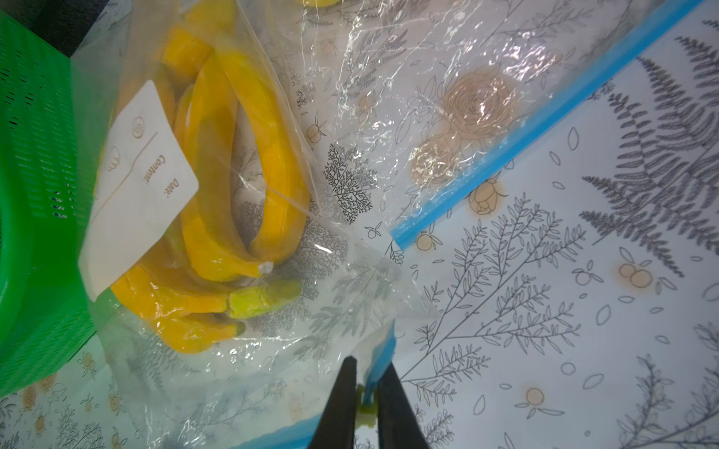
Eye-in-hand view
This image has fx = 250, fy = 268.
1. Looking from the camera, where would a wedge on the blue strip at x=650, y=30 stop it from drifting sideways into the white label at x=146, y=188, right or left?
left
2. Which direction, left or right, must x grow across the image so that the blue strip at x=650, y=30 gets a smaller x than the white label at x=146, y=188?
left
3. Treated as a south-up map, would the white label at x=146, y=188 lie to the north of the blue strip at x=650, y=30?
yes
